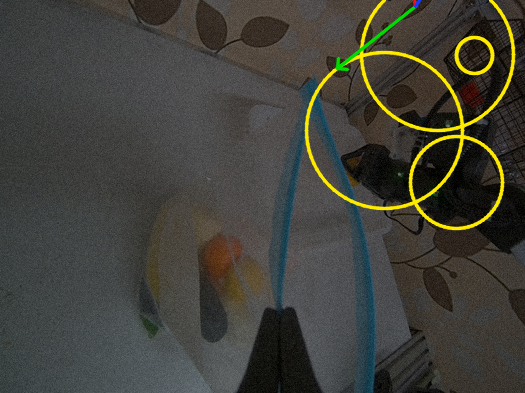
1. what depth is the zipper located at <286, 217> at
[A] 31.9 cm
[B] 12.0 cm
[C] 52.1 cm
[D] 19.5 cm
B
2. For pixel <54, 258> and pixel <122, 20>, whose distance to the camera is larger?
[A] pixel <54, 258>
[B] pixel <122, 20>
B
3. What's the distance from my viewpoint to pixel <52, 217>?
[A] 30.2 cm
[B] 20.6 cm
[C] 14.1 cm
A
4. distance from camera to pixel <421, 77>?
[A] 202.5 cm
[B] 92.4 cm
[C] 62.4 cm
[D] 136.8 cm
C
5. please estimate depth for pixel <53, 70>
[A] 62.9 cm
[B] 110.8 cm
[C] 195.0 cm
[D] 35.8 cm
D
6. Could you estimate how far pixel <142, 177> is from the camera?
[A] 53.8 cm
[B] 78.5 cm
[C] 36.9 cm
C
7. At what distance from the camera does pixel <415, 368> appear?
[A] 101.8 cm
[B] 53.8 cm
B
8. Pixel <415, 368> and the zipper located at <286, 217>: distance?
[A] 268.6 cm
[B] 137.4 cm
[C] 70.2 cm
C
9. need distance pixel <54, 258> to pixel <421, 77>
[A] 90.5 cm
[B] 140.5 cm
A
